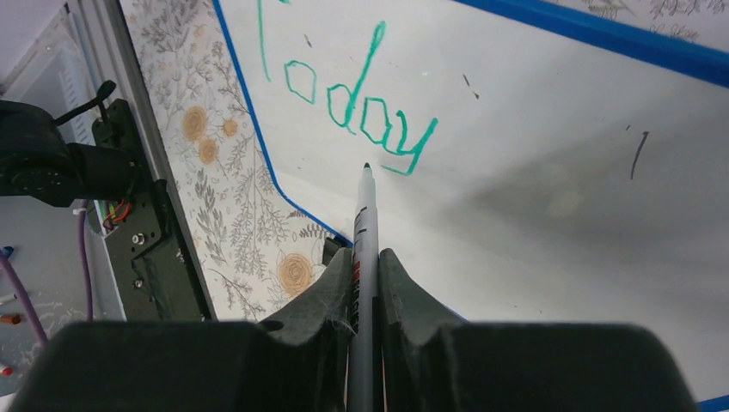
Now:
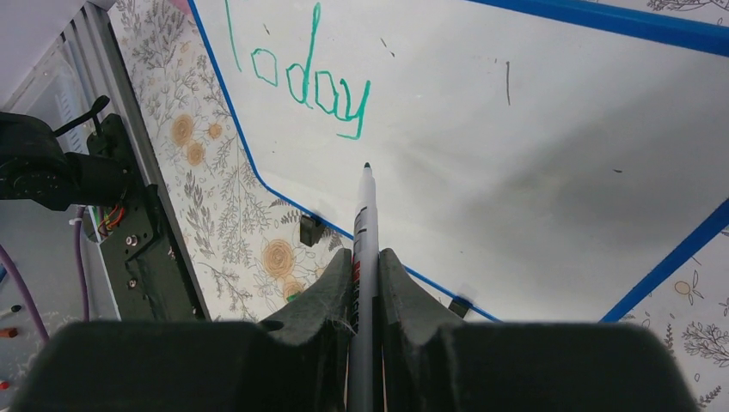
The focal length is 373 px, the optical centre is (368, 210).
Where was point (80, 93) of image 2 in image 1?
[85, 72]
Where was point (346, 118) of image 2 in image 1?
[398, 152]
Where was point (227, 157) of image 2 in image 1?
[242, 158]
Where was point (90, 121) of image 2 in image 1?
[96, 108]
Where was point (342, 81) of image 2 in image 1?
[400, 112]
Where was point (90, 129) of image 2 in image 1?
[96, 114]
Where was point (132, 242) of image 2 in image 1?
[139, 241]
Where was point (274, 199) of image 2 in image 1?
[293, 210]
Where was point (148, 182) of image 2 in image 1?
[156, 177]
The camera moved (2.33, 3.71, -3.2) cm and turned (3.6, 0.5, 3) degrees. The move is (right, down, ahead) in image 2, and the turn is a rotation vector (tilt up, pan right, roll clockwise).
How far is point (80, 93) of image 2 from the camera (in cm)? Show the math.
Match in image 1: (85, 72)
Lens distortion: small
With the camera's turn undone = (85, 72) rotated by (-3.6, -0.5, -3) degrees = (79, 112)
Disparity in y = 112 - 93 = 19 px
Pixels from centre = 112 - 210 = -98 px
Depth = (focal length * move down - pixels from centre * move ahead) / disparity = (373 * 3.71 - (-98) * (-3.2)) / 19 = (1383.83 - 313.6) / 19 = 1070.23 / 19 = 56.3 cm
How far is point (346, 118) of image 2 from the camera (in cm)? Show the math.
Match in image 1: (398, 152)
Lens distortion: small
With the camera's turn undone = (398, 152) rotated by (-3.6, -0.5, -3) degrees = (392, 174)
Disparity in y = 174 - 118 = 56 px
Pixels from centre = 174 - 210 = -36 px
Depth = (focal length * move down - pixels from centre * move ahead) / disparity = (373 * 3.71 - (-36) * (-3.2)) / 56 = (1383.83 - 115.2) / 56 = 1268.63 / 56 = 22.7 cm
